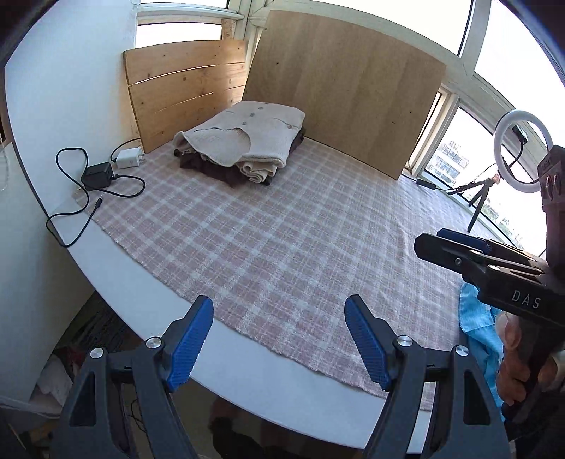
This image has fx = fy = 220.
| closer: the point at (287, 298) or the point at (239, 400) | point at (239, 400) |
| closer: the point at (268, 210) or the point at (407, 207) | point at (268, 210) |
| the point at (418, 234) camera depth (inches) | 16.7 |
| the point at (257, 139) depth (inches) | 15.9 |
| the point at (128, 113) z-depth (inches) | 14.5 |
